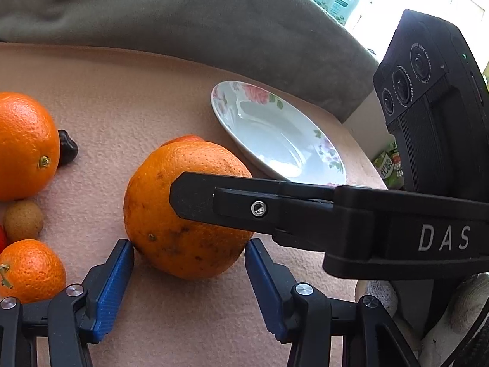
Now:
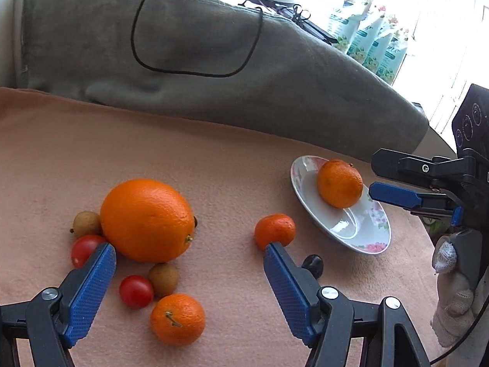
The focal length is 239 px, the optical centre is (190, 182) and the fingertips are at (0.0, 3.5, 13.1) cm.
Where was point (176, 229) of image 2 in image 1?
[20, 145]
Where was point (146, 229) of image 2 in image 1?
out of view
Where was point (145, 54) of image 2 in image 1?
out of view
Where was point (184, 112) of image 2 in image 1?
[88, 38]
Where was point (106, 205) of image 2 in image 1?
out of view
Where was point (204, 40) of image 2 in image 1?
out of view
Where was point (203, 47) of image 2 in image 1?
out of view
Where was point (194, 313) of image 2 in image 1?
[36, 268]
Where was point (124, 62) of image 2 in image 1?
out of view
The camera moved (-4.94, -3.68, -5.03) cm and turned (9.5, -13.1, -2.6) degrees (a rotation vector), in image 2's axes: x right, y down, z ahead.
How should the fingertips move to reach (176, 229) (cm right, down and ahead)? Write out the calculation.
Match in image 1: (20, 145)
Lens distortion: too large to triangulate
Estimated depth: about 16.4 cm
Right of the camera = (x - centre x) * depth / focal length = (176 - 190) * 16.4 / 239 = -1.0 cm
Down from the camera = (y - centre y) * depth / focal length = (229 - 182) * 16.4 / 239 = 3.2 cm
Offset = (right, down, depth) - fingertips = (-1.0, 3.2, 16.4) - (0.0, 3.5, 13.1) = (-1.0, -0.3, 3.3) cm
Would the fingertips close on that exact spot? no
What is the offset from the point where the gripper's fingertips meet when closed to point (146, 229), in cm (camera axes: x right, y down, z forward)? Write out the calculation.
Match in image 1: out of view, so can't triangulate
Estimated depth: about 15.9 cm
Right of the camera = (x - centre x) * depth / focal length = (146 - 190) * 15.9 / 239 = -2.9 cm
Down from the camera = (y - centre y) * depth / focal length = (229 - 182) * 15.9 / 239 = 3.1 cm
Offset = (right, down, depth) - fingertips = (-2.9, 3.1, 15.9) - (0.0, 3.5, 13.1) = (-2.9, -0.4, 2.8) cm
Would the fingertips close on that exact spot? no
